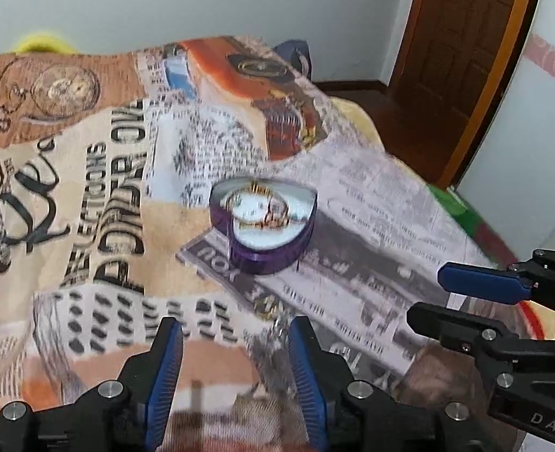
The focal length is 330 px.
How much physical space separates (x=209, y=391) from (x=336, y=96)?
205.3 centimetres

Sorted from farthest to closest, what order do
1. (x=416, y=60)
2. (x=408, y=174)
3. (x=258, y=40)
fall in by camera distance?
(x=416, y=60), (x=258, y=40), (x=408, y=174)

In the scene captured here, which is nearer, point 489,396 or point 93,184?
point 489,396

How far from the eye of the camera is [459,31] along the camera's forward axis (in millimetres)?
1455

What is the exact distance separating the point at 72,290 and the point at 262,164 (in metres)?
0.264

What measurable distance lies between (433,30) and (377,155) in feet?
5.846

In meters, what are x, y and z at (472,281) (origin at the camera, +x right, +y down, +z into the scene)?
(0.114, 0.030, 0.167)

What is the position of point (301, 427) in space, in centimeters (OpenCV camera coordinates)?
(1.7, 11.5, 16.6)

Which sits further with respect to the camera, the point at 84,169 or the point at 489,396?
the point at 84,169

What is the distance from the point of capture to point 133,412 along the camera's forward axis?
0.067 m

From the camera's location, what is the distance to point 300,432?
0.536 ft

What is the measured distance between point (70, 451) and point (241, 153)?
35.8cm

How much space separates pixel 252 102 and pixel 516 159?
1.012 metres

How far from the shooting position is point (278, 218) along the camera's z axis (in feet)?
0.966

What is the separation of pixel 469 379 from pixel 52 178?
17.25 inches

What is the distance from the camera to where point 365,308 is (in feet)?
0.838

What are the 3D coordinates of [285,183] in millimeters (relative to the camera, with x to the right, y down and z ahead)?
(8, -42, 324)

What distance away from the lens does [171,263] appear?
0.262 m

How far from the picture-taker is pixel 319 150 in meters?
0.419

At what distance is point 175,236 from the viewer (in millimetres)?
287

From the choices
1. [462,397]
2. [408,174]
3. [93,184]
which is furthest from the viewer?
[408,174]

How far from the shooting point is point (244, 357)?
0.657ft
